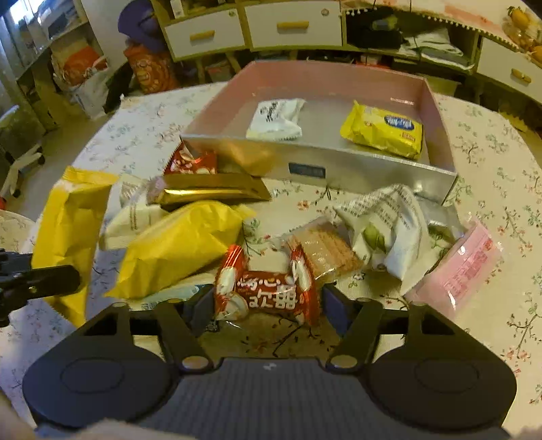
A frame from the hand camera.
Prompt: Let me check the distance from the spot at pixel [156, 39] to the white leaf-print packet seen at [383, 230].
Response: 132.4 centimeters

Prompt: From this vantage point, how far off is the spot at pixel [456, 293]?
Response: 12.4 centimeters

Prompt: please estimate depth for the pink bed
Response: not visible

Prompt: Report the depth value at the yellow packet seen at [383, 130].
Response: 21.3 centimeters

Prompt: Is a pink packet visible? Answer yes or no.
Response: yes

